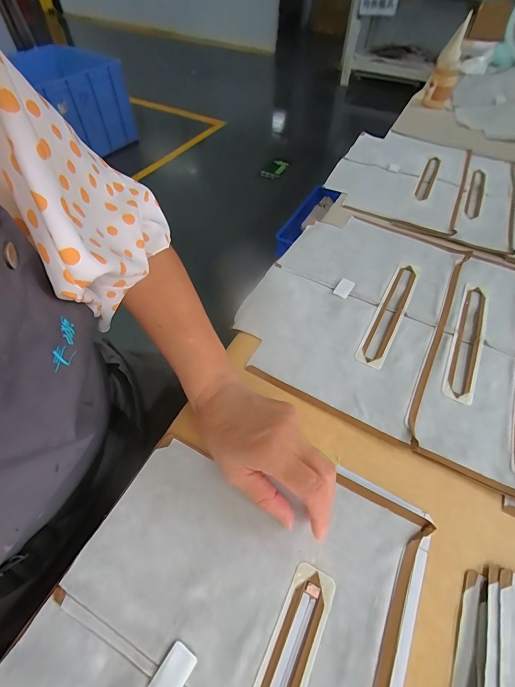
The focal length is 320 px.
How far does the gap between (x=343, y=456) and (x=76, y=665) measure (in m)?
0.251

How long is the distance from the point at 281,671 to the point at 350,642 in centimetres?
5.3

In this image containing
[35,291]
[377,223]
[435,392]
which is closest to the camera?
[35,291]

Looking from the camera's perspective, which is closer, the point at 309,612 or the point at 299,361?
the point at 309,612

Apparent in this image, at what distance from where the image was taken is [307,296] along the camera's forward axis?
1.417 ft

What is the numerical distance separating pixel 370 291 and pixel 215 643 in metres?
0.394

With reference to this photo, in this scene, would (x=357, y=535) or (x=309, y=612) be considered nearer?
(x=309, y=612)

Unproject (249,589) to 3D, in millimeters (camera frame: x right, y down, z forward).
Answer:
(-6, 190, 250)

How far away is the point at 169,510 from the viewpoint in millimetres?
280

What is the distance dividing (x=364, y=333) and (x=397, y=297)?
0.083 metres

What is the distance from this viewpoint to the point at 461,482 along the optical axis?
0.303 metres

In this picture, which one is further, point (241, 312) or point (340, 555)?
point (241, 312)

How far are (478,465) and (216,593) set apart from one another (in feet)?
0.857

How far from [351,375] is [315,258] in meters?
0.201

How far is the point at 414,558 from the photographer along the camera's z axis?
0.866 feet

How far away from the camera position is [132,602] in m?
0.240

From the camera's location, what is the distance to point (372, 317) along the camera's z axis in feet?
1.339

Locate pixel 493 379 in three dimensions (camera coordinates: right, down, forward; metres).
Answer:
(0.262, 0.040, 0.360)

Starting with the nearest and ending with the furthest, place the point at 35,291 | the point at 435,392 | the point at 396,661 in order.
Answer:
the point at 35,291 → the point at 396,661 → the point at 435,392

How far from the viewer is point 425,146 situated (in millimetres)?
713

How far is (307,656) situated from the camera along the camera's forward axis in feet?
0.753

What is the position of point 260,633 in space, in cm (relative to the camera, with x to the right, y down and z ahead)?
(0.2, 21.0, 23.5)

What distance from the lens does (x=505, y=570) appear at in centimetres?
26.2
